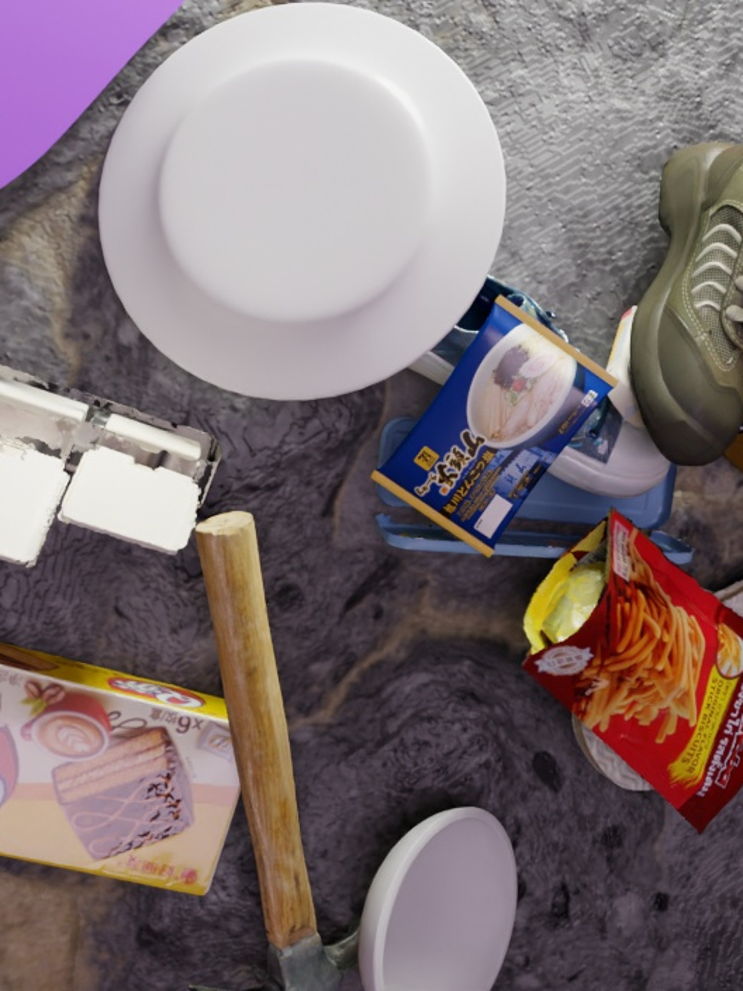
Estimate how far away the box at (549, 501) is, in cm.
84.0
